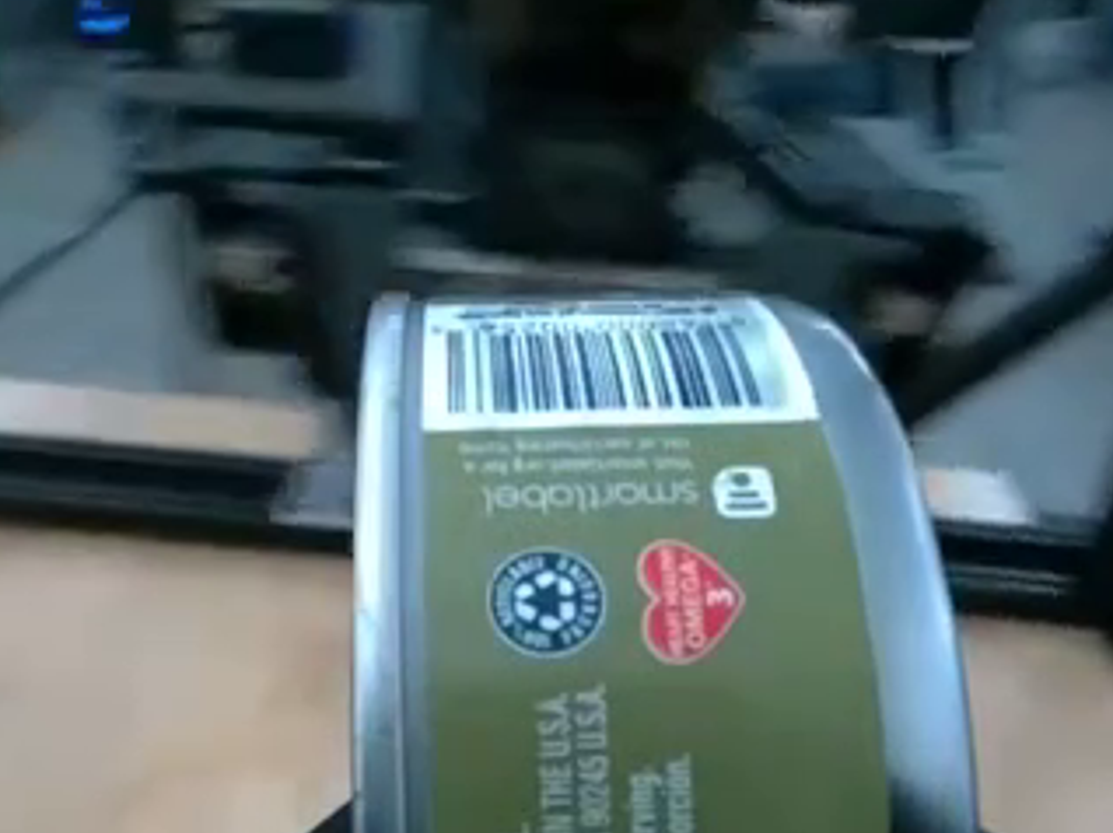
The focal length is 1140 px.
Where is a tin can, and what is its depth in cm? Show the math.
Location: (652, 726)
Edges: (358, 745), (967, 745)
Size in pixels = 967 - 358 = 609 px
Real size ≈ 3.8 cm
Depth = focal length · real size / size in pixels = 1140 · 3.8 / 609 = 7.1 cm
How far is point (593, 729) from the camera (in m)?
0.069
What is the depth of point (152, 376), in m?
2.632
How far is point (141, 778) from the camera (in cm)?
46.5
